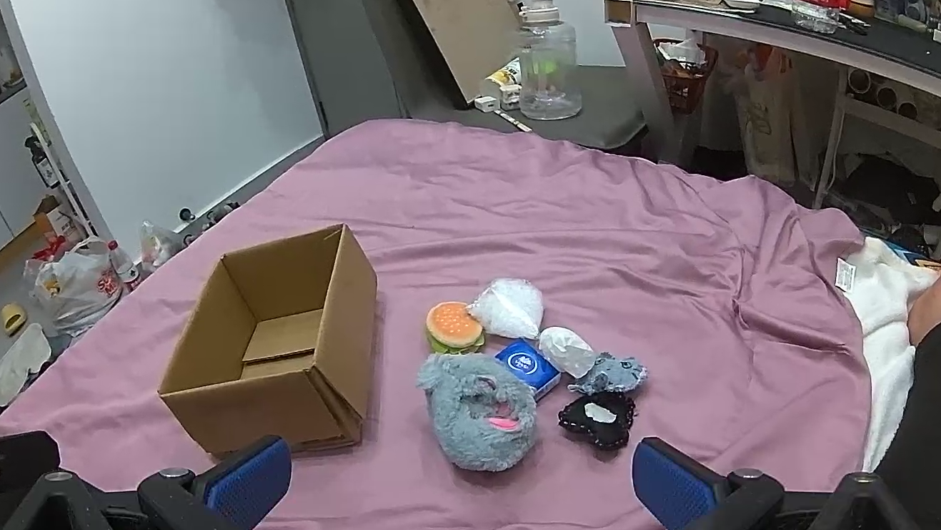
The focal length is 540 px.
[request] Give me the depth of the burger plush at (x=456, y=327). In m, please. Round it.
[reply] about 0.48 m
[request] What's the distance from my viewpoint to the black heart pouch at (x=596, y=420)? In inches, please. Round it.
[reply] about 16 in
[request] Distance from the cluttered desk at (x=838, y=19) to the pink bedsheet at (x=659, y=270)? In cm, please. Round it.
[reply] about 40 cm
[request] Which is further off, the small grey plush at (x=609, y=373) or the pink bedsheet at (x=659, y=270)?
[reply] the pink bedsheet
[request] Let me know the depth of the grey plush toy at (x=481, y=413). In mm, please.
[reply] about 384 mm
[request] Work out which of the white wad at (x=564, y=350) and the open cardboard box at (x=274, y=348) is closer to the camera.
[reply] the white wad
